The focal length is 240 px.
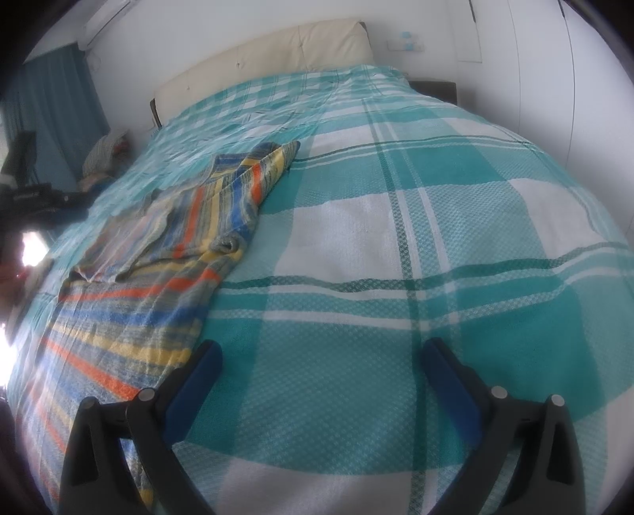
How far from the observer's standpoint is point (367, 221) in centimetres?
15.2

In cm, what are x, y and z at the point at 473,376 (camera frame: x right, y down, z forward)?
(5.4, 3.7, 6.8)

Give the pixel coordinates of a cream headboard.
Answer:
(277, 52)

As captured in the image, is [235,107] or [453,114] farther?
[235,107]

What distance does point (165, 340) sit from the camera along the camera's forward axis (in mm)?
116

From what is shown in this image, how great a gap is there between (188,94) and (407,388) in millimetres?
1987

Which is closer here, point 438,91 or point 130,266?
point 130,266

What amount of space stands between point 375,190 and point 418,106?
275 millimetres

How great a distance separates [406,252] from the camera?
0.413 feet

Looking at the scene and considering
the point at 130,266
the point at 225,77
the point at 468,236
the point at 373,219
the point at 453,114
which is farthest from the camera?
the point at 225,77

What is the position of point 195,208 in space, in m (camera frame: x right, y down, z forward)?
(-0.133, -0.068, 0.232)

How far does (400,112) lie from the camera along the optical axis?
0.971 ft

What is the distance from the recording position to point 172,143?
1098mm

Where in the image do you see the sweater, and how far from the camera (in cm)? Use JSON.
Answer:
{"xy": [190, 222], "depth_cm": 21.5}

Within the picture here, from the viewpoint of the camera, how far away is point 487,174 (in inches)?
5.88

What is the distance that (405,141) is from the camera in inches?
8.53

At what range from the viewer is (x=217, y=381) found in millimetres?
99

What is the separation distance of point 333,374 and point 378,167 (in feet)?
0.569

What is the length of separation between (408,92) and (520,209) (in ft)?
2.276
